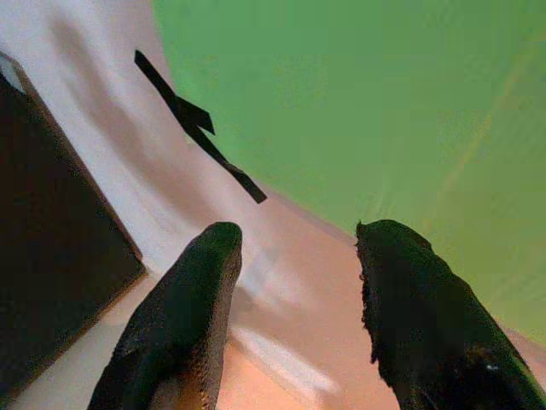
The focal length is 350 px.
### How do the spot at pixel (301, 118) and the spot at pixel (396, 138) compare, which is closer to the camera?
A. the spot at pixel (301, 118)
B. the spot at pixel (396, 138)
B

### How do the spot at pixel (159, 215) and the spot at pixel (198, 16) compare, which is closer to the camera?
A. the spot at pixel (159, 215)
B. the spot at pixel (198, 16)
B

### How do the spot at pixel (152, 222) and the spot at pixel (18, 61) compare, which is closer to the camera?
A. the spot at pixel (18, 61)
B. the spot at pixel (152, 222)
A

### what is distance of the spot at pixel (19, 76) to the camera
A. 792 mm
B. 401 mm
B

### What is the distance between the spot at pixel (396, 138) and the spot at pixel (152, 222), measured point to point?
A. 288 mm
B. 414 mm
B

